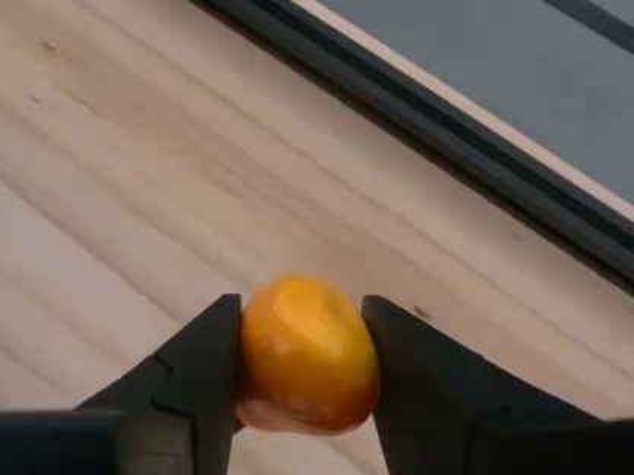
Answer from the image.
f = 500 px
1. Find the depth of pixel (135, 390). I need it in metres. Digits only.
0.062
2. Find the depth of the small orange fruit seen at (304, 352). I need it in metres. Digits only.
0.088
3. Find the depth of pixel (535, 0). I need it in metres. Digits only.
1.307
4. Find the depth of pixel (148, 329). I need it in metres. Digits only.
0.211
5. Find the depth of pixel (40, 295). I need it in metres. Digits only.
0.208
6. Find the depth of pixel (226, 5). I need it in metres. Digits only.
0.243
